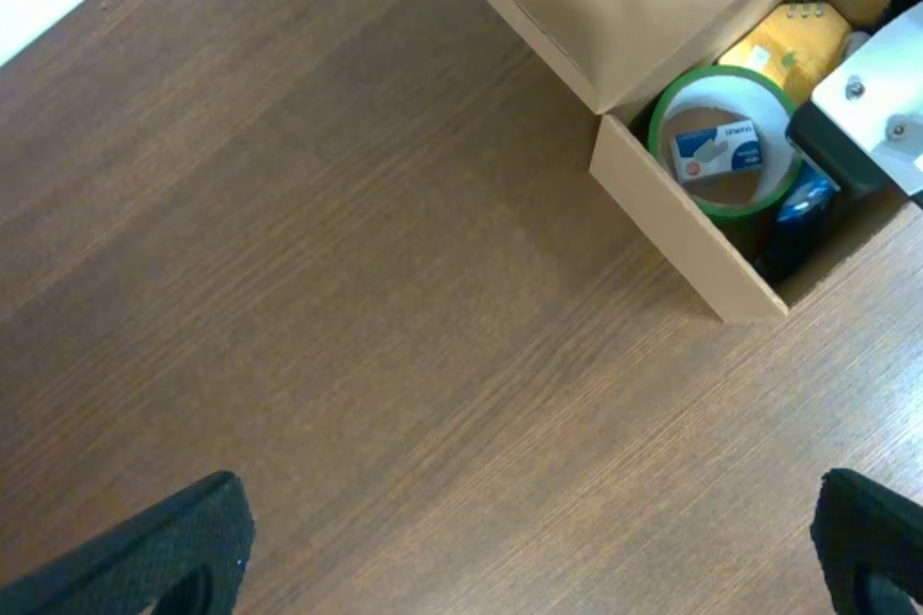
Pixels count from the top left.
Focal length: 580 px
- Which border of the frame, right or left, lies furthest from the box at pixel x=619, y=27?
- left
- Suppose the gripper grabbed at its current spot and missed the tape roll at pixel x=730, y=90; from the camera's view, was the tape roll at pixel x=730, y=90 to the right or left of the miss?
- right
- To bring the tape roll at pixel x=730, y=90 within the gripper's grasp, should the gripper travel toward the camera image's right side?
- yes
